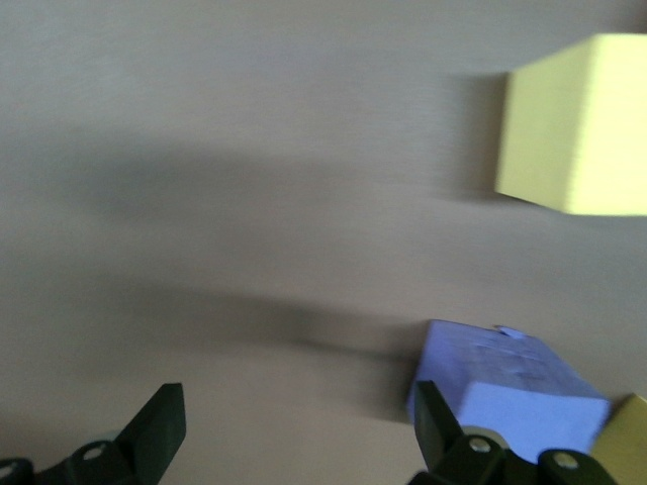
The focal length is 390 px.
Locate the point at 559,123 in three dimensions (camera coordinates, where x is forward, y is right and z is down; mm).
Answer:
(148, 89, -46)

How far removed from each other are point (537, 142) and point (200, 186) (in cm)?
16.0

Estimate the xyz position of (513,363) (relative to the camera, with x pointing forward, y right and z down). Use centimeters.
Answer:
(18.7, 9.0, 5.7)

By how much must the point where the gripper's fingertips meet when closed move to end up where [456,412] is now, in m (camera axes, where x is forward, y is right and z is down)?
(0.004, 0.067, 0.013)

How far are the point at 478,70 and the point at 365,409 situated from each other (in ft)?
0.64

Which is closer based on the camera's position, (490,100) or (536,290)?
(490,100)

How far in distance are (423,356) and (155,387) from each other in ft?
0.52

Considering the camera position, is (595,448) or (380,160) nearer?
(380,160)

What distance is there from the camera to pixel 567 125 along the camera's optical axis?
0.14 metres

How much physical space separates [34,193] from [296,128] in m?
0.14

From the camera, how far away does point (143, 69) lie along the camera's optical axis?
0.624 feet

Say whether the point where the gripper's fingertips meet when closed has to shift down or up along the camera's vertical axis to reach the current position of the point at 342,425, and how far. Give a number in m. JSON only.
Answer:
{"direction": "down", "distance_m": 0.050}

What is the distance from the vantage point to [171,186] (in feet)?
0.67

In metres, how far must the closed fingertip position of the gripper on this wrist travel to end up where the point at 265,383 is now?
0.07

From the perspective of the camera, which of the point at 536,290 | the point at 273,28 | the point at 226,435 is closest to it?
the point at 273,28

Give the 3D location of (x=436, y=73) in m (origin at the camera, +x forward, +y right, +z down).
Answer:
(0.188, 0.053, -0.083)

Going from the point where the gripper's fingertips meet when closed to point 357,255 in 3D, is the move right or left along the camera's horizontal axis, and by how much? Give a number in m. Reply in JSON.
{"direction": "right", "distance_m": 0.028}

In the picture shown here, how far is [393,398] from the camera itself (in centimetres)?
23.1

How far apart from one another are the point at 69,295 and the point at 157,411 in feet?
0.43

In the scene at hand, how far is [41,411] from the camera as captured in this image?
23.6 centimetres

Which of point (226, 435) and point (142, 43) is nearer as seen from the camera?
point (142, 43)

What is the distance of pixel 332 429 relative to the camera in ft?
0.78

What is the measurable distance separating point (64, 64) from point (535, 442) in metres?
0.28

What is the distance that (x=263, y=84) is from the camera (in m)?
0.19

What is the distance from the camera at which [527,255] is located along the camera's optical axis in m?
0.21

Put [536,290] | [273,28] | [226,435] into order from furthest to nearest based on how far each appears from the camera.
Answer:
[226,435], [536,290], [273,28]

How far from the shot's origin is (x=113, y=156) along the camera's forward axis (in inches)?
7.88
